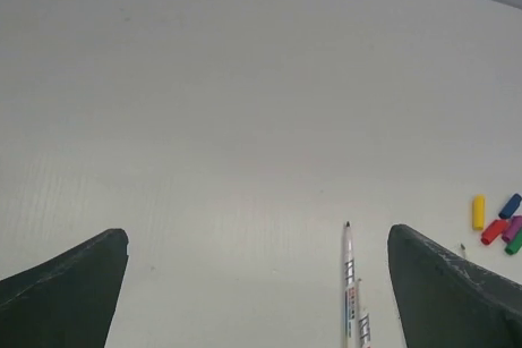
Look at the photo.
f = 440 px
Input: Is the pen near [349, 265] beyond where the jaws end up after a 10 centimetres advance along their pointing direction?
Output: Yes
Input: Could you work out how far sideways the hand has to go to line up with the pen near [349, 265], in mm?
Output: Right 76 millimetres
